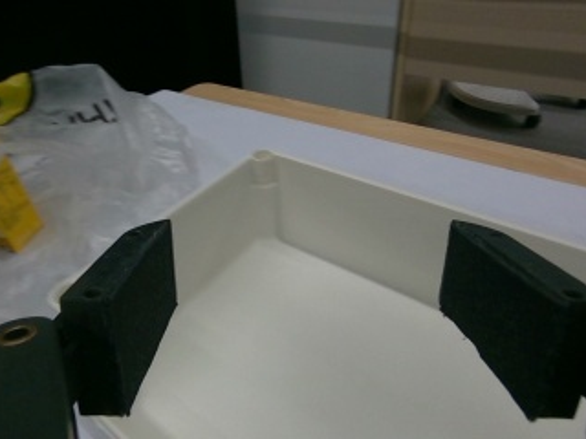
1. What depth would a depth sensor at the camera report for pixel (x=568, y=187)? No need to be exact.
395 millimetres
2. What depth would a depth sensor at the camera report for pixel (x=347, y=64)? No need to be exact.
1535 millimetres
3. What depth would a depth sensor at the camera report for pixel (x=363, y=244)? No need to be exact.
301 millimetres
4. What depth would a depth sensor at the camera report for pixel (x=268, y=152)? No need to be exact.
317 millimetres
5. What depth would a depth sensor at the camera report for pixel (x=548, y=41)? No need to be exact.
1199 millimetres
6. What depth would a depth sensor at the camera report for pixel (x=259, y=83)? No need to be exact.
1806 millimetres
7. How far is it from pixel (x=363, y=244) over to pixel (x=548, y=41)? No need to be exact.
1261 millimetres
